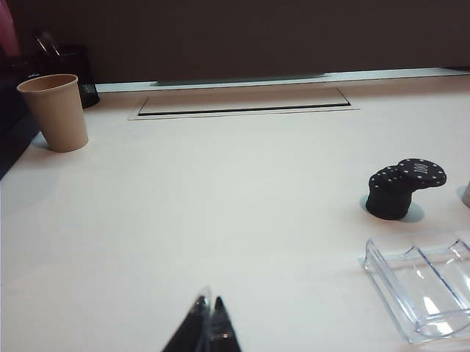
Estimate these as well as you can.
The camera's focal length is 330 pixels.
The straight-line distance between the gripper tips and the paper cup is 43.7 cm.
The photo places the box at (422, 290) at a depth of 25.7 cm.
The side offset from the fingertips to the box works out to 14.7 cm right.
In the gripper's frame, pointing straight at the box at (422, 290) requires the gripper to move down.
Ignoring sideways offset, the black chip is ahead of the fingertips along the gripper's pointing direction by 20.0 cm.
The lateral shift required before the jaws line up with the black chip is 16.9 cm right.
